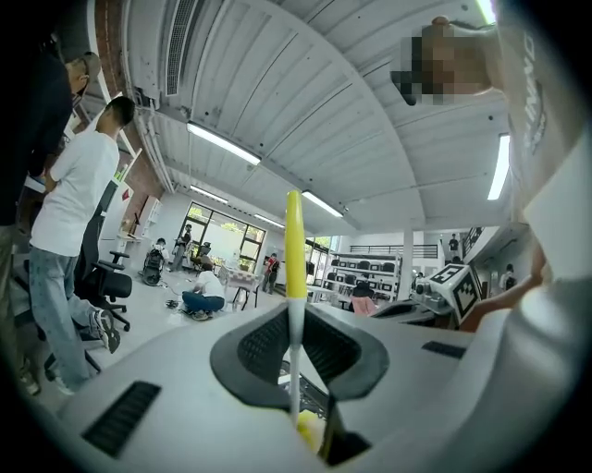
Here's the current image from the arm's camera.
which of point (222, 198) and point (218, 223) does the camera see from farther away
Point (218, 223).
How far does point (176, 159) lie from the point of view of this shot?
270 cm.
In terms of distance to the camera, which is greater: point (370, 141) or point (167, 205)?
Point (167, 205).
Guess how far point (253, 119) is from the lens.
160 cm.
